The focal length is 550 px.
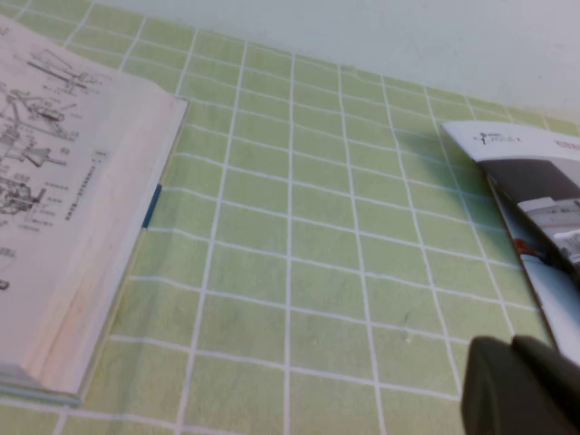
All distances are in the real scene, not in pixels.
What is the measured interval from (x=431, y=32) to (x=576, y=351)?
13.22 inches

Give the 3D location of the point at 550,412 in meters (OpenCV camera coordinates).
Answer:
(0.041, 0.029, 0.087)

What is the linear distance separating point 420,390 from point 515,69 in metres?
0.41

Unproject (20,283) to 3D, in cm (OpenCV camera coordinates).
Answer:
(-12.7, 2.5, 26.2)

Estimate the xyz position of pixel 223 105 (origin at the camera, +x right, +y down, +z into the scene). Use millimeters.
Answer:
(-52, -100, 446)

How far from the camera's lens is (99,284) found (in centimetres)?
28.3

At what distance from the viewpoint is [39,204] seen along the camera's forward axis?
0.987 feet

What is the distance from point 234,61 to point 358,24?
5.06 inches

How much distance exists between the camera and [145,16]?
1.690 feet

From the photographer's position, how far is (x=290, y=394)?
272 mm

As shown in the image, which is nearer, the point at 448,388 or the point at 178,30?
the point at 448,388

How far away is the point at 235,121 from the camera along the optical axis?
1.420 feet

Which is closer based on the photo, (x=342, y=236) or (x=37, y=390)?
(x=37, y=390)

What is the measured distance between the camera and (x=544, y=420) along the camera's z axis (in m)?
0.08

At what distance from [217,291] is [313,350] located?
0.06 metres

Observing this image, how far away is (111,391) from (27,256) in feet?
0.27

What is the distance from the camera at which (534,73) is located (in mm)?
575

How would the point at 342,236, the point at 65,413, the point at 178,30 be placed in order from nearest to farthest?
the point at 65,413 < the point at 342,236 < the point at 178,30

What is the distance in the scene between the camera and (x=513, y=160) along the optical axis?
447mm

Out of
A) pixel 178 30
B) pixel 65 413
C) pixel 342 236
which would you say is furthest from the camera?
pixel 178 30

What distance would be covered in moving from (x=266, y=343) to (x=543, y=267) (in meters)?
0.22

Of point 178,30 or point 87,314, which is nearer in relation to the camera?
point 87,314

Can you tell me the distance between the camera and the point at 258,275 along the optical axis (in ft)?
1.06
